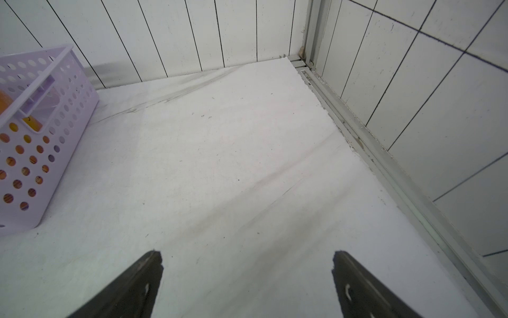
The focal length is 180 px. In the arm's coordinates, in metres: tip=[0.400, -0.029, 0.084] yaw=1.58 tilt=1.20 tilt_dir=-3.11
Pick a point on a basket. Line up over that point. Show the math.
Basket: at (46, 84)
Spot straight below the gripper: (252, 285)
Gap right in the image: about -0.248 m
Gap up in the image: about 0.183 m
Image right, in the arm's axes = (cos(yaw), sin(yaw)) = (cos(1.58), sin(1.58)) = (-0.009, 1.000)
Image up, in the arm's axes = (-sin(yaw), cos(yaw)) = (-1.000, -0.009)
Move = gap right * image right + gap up * image up = -0.248 * (-0.009, 1.000) + 0.183 * (-1.000, -0.009) = (-0.181, -0.250) m
New position = tip + move = (0.400, -0.029) + (-0.181, -0.250) = (0.219, -0.279) m
Distance to move = sqrt((-0.181)^2 + (-0.250)^2) = 0.309 m
Lined up to begin with (within 0.02 m)? 0.309 >= 0.02, so no
